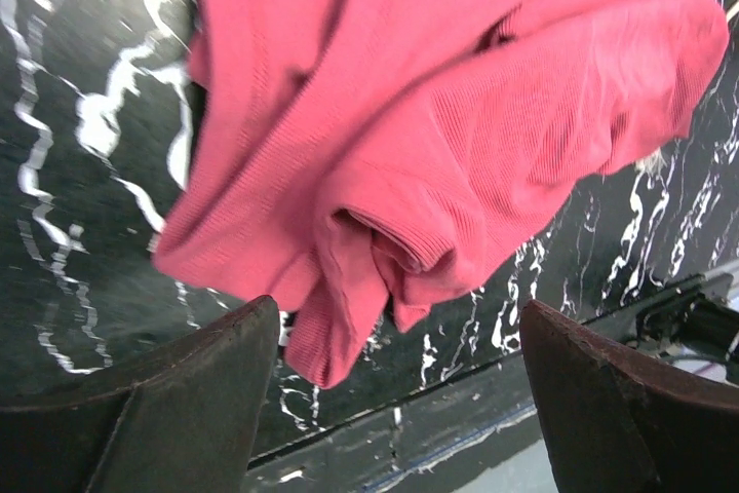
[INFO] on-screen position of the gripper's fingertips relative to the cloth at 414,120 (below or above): below
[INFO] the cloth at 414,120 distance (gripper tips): 85 mm
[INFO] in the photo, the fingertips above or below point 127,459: above
